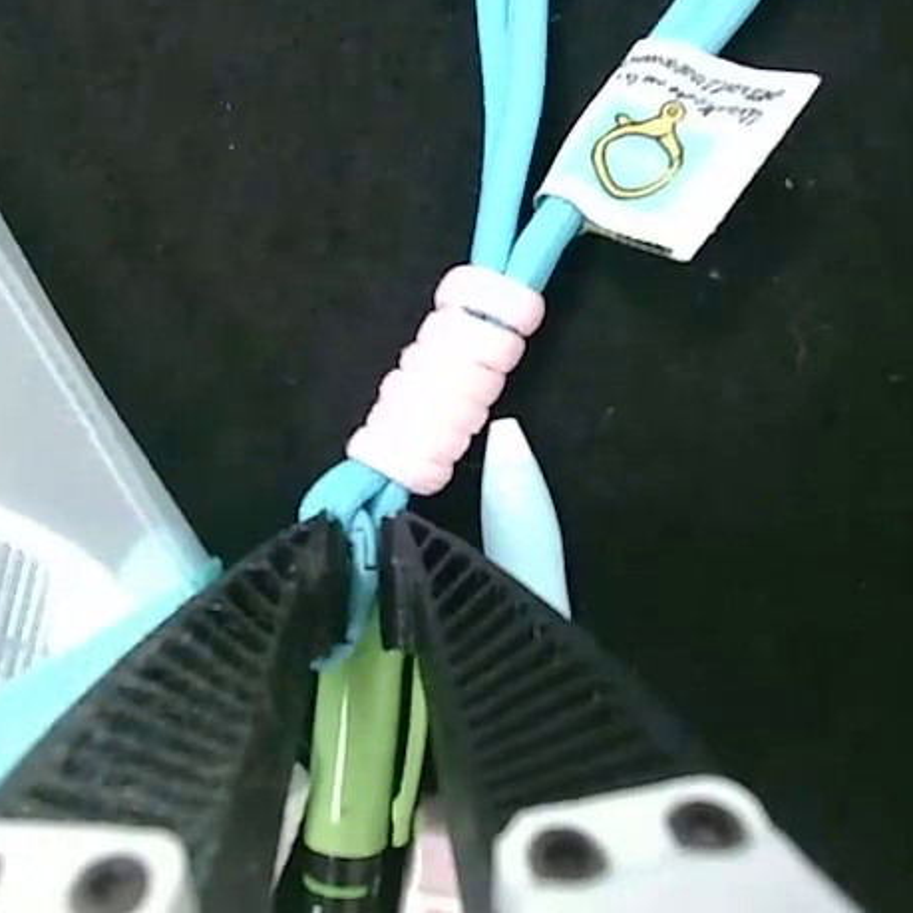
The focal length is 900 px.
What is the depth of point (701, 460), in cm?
13.8
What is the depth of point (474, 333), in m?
0.132
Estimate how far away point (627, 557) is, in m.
0.138
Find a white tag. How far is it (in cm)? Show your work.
Position in the image: (671, 138)
Endpoints: (605, 231), (728, 62)
Span in the image = √((728 - 605)² + (231 - 62)²) = 209 px
Actual span ≈ 3.1 cm
Depth = focal length × actual span / span in the image = 900 × 3.1 / 209 = 13.3 cm
